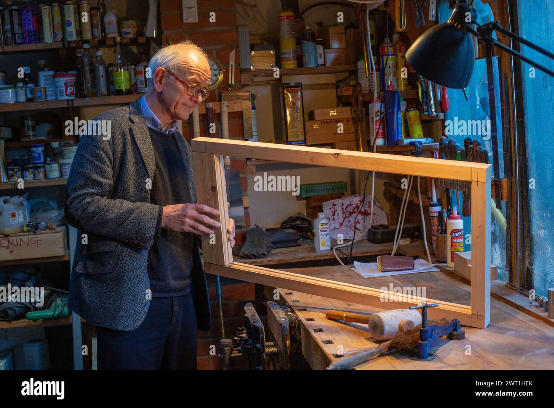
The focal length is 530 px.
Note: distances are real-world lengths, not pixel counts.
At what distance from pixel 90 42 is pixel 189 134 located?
0.76 metres

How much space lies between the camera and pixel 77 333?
9.43ft

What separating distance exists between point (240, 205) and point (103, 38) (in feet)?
4.09

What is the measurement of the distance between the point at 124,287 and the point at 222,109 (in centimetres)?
146

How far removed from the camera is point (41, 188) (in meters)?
3.19

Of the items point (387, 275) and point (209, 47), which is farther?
point (209, 47)

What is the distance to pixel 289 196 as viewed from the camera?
3.31 m

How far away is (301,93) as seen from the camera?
3.06 meters

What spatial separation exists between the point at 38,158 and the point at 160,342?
1658mm

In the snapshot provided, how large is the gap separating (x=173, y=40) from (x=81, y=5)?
22.4 inches

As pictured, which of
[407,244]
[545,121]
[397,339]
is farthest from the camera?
[407,244]

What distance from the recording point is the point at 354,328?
1571 mm

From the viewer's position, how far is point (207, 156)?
5.74 feet

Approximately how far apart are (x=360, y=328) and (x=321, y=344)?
17cm

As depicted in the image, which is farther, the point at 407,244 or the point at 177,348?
the point at 407,244

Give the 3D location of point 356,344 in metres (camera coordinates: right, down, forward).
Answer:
(0.22, 0.38, 1.44)

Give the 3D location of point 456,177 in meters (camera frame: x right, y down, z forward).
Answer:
(0.50, -0.07, 1.47)

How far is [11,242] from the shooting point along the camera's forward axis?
2799 millimetres

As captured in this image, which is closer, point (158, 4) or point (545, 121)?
point (545, 121)

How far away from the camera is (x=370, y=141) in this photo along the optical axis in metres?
3.03

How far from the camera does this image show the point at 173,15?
2.81 metres

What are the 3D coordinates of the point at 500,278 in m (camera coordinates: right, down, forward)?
(0.90, 0.30, 2.12)

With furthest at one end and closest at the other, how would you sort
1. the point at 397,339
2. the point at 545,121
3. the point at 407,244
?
the point at 407,244 → the point at 545,121 → the point at 397,339
